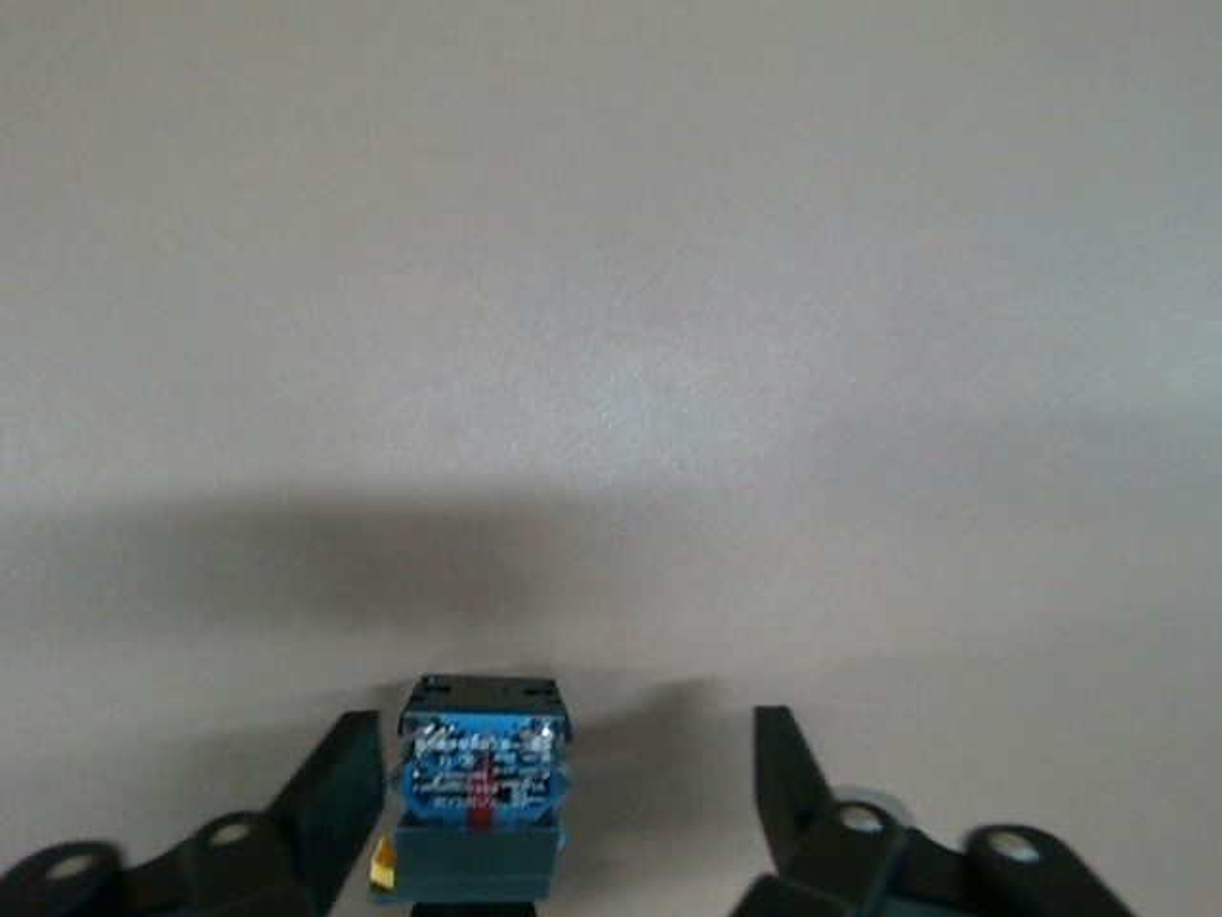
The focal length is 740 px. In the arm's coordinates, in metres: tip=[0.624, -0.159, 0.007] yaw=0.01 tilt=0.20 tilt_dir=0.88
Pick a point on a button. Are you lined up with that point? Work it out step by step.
Button: pixel (478, 784)
Where the gripper would land: (566, 730)
Gap right in the image ≈ -0.019 m
Gap up in the image ≈ -0.005 m
Image right, in the arm's axes = (cos(yaw), sin(yaw)) = (cos(0.01), sin(0.01)) = (1.000, 0.010)
Image up, in the arm's axes = (-sin(yaw), cos(yaw)) = (-0.010, 1.000)
Move = gap right × image right + gap up × image up = -0.019 × (1.000, 0.010) + (-0.005) × (-0.010, 1.000) = (-0.019, -0.005) m
Goal = tip + move = (0.624, -0.159) + (-0.019, -0.005) = (0.605, -0.164) m
Length of the move = √((-0.019)² + (-0.005)²) = 0.01965 m
Lined up (within 0.02 m)? 0.01965 < 0.02, so yes
